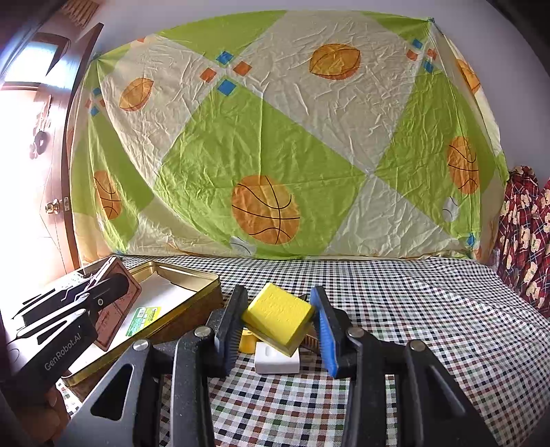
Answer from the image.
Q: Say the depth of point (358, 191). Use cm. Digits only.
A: 43.7
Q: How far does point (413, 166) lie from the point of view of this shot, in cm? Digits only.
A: 40.6
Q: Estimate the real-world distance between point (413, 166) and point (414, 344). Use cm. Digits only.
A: 48.2
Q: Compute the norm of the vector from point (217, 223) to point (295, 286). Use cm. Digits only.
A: 24.2
